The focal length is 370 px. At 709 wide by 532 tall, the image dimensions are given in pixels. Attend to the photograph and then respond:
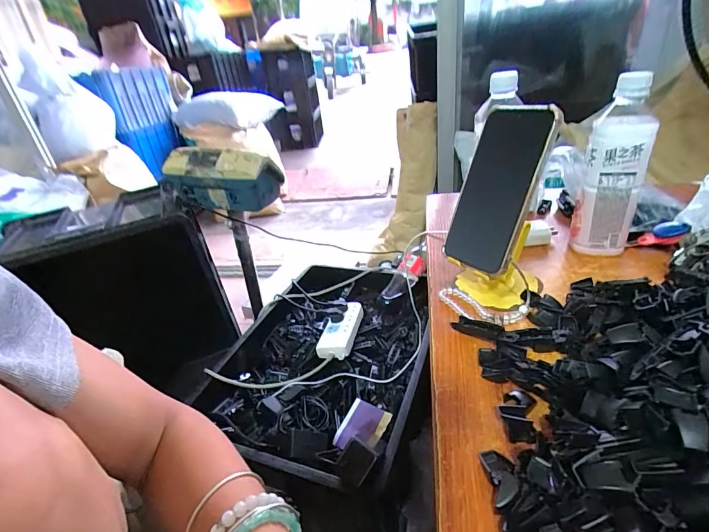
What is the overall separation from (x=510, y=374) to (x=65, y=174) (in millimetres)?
1832

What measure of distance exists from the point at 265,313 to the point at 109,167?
1.159 meters

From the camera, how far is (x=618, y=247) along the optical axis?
0.467 m

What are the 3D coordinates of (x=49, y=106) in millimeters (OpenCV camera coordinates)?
(-1476, -773, 1798)

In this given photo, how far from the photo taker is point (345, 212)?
2.269m

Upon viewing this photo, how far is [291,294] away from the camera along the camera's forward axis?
3.290ft

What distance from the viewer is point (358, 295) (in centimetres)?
103.5

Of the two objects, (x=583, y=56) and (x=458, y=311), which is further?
(x=583, y=56)

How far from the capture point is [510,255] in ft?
1.210

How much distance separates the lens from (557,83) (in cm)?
213.1

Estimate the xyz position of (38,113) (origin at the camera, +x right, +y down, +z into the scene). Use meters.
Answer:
(-1.542, -0.743, 1.809)

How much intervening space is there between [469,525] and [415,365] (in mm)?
521

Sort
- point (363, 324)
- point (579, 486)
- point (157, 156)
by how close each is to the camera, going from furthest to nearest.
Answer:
point (157, 156) → point (363, 324) → point (579, 486)

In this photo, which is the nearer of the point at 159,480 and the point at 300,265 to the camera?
the point at 159,480

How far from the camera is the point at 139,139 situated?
2157mm

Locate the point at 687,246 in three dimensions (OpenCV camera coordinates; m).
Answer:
(0.393, -0.023, 0.438)

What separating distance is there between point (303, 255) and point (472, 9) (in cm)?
118.5

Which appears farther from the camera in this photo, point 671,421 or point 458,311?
point 458,311

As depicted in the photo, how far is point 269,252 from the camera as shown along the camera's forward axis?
1.873 meters

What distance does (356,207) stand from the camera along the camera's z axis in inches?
92.98

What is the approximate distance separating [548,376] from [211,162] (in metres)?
0.806

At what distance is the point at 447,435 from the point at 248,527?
0.506 ft

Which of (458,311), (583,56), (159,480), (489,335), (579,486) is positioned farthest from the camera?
(583,56)
